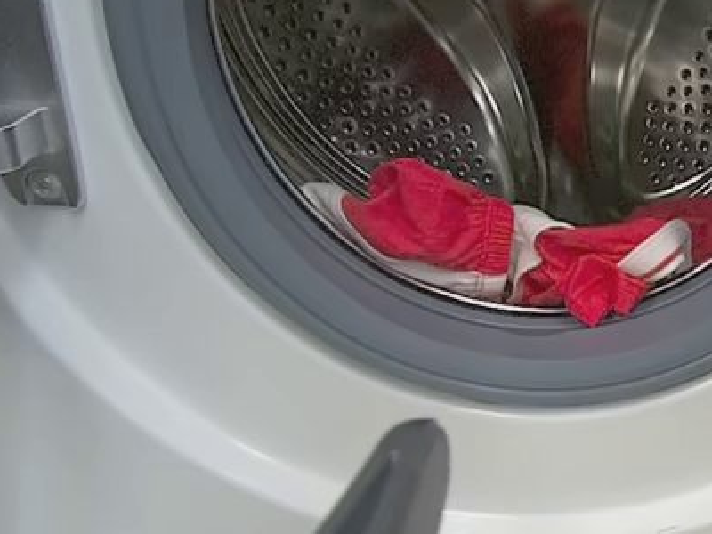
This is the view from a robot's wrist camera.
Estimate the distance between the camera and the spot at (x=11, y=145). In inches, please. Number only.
13.5

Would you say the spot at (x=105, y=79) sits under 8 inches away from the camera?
no

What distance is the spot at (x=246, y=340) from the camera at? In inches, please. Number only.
15.6

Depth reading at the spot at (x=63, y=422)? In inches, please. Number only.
15.8

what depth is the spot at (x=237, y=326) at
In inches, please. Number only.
15.5

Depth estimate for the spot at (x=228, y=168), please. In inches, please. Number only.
14.3

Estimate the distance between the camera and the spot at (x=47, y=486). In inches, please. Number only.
16.5

